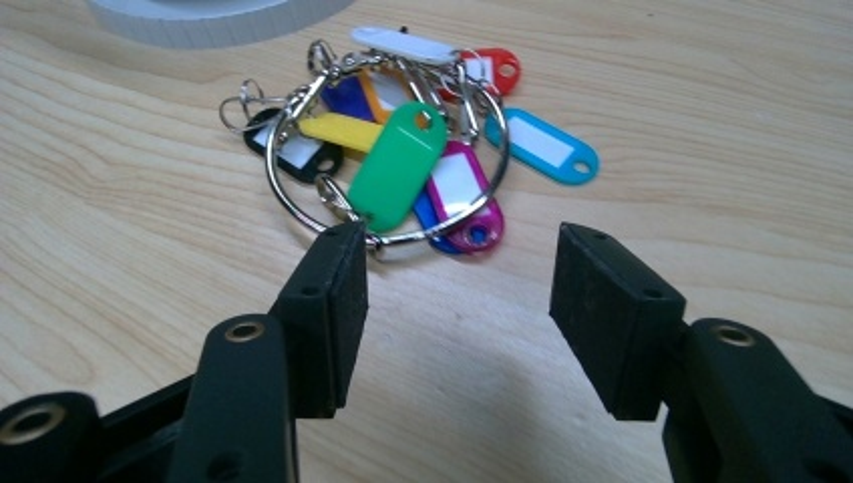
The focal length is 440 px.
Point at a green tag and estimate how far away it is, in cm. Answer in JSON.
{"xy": [397, 166], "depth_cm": 15.0}
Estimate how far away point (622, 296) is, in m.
0.075
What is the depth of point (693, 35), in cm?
21.0
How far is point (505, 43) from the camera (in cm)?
20.9
